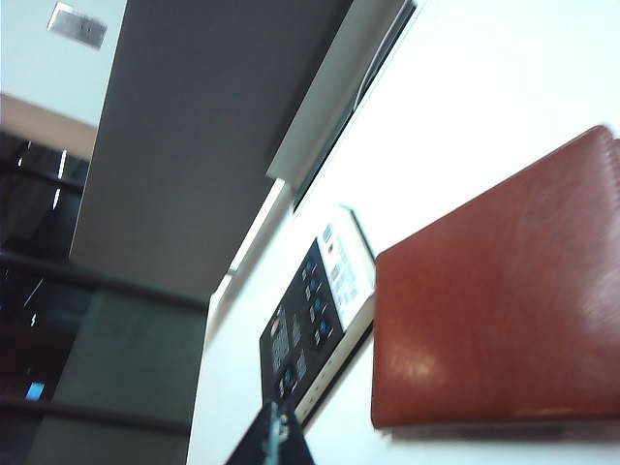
Which is nearer to the camera, would you say: the spot at pixel [44, 232] or the spot at pixel [320, 95]?
The spot at pixel [320, 95].
Determine the distance from the spot at pixel [135, 310] to the spot at pixel [1, 258].
Roughly 1.07 m.
Tell me how far it is between the spot at pixel [20, 238] and the spot at pixel [320, 95].
Roughly 4.00 m.
I want the one farther from the camera, the spot at pixel [414, 339] or the spot at pixel [20, 238].
The spot at pixel [20, 238].
